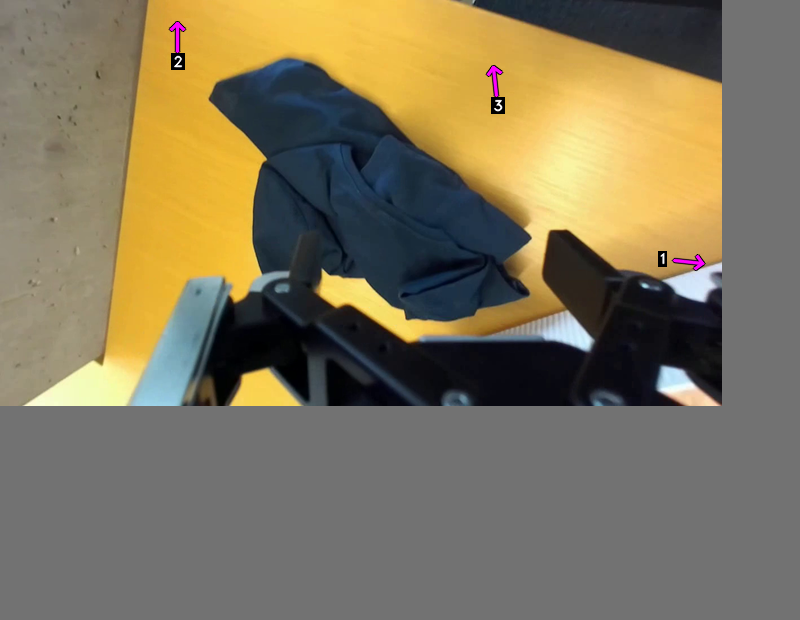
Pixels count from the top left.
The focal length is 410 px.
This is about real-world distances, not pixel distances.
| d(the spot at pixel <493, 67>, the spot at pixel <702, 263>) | 275 mm |
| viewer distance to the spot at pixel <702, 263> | 397 mm |
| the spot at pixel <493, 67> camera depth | 420 mm |
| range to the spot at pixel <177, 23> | 548 mm |
